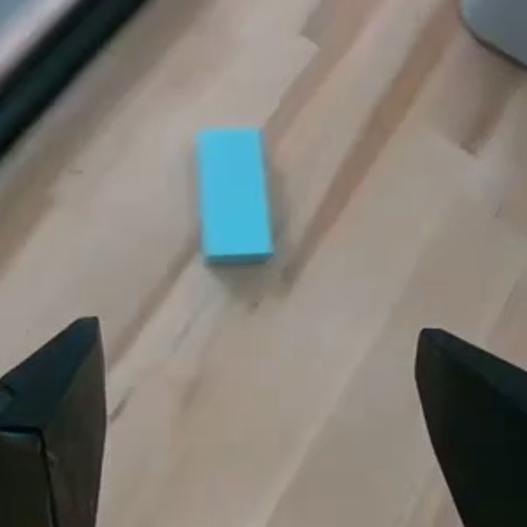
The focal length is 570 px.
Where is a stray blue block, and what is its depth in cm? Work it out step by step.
Pixel: (234, 201)
Opposite edges: (227, 129), (238, 262)
Size in the image = √((238 − 227)² + (262 − 129)²) = 133 px
True size ≈ 6.2 cm
Distance = focal length × true size / size in the image = 570 × 6.2 / 133 = 26.6 cm
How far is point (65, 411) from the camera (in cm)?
7.1
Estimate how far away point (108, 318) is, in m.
0.241
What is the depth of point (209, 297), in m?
0.250
